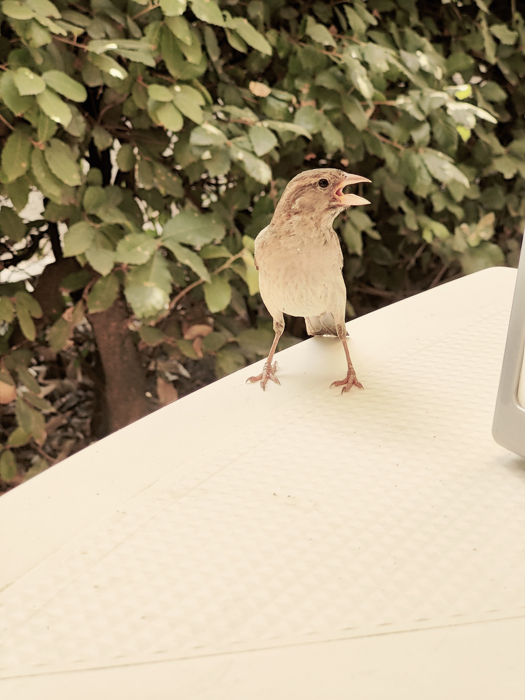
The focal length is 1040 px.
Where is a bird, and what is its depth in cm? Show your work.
Location: (307, 262)
Edges: (280, 382), (314, 170)
Size in the image = √((314 − 280)² + (382 − 170)²) = 215 px
Actual size ≈ 12.0 cm
Depth = focal length × actual size ÷ size in the image = 1040 × 12.0 ÷ 215 = 58.0 cm
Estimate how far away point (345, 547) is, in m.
0.469
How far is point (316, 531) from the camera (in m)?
0.480
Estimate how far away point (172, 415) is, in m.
0.586
